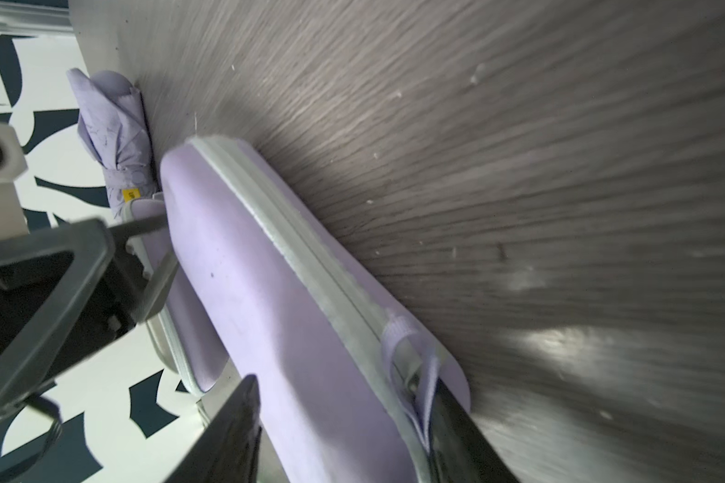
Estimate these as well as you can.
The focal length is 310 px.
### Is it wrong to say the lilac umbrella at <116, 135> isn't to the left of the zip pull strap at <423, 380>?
Yes

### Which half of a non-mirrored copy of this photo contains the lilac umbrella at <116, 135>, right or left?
Left

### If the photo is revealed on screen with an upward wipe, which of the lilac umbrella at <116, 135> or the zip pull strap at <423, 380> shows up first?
The zip pull strap

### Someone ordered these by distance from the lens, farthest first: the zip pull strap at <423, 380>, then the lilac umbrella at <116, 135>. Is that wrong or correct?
Wrong

